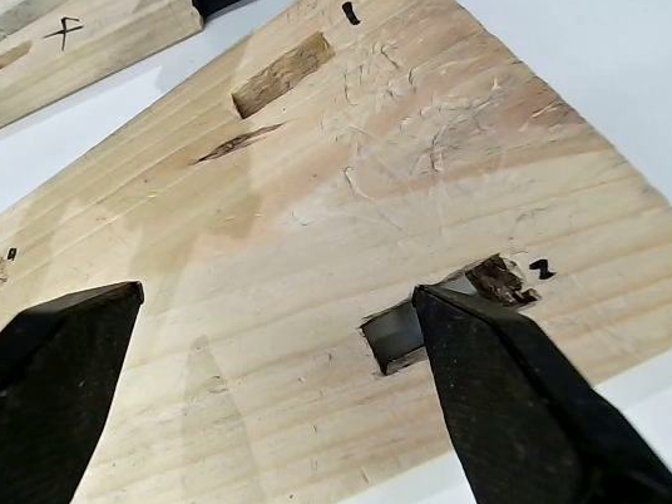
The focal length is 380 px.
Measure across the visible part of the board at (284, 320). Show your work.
Physical span ≈ 15.7 cm
Endpoints: (137, 117), (396, 474)
Span in the image = √((396 − 137)² + (474 − 117)²) = 441 px
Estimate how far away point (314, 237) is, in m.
0.12
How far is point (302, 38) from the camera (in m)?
0.14
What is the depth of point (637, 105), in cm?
11.6
